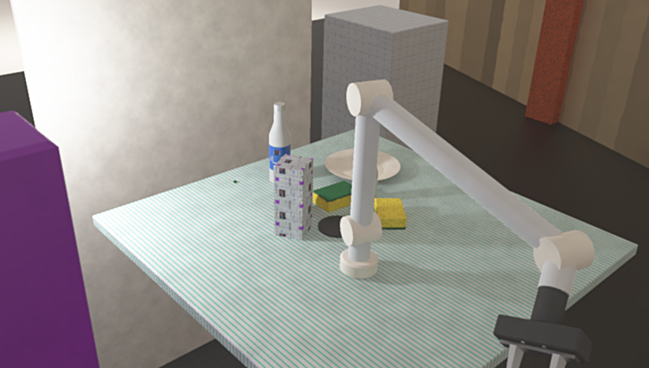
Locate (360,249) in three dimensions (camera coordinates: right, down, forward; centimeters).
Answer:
(7.9, 14.4, 137.1)

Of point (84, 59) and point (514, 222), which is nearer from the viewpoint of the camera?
point (514, 222)

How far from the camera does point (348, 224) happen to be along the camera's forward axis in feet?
4.413

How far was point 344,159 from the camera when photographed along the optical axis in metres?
1.926

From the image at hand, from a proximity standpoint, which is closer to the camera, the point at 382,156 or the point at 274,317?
the point at 274,317

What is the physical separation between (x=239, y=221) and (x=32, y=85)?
2.169 feet

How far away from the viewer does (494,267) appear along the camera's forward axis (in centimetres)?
144.3

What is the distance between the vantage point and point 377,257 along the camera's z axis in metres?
1.408

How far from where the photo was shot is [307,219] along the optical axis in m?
1.538

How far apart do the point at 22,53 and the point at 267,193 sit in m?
0.729

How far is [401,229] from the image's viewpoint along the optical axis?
1.579 meters

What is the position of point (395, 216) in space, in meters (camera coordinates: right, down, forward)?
(0.179, 0.082, 1.572)

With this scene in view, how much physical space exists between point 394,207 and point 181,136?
0.792 m

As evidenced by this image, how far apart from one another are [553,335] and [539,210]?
0.795 meters

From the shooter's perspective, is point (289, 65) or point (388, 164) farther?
point (289, 65)

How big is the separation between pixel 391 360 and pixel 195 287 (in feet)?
1.492

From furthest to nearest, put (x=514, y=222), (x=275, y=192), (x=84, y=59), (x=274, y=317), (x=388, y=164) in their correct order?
(x=388, y=164) → (x=84, y=59) → (x=275, y=192) → (x=274, y=317) → (x=514, y=222)

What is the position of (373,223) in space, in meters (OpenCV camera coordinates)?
(0.105, 0.086, 1.352)

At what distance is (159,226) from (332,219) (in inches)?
17.09

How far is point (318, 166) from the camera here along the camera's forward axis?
189.9cm

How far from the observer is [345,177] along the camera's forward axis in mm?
1799

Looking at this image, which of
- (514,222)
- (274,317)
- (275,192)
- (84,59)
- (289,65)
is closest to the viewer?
(514,222)

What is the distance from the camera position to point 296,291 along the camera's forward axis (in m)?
1.345
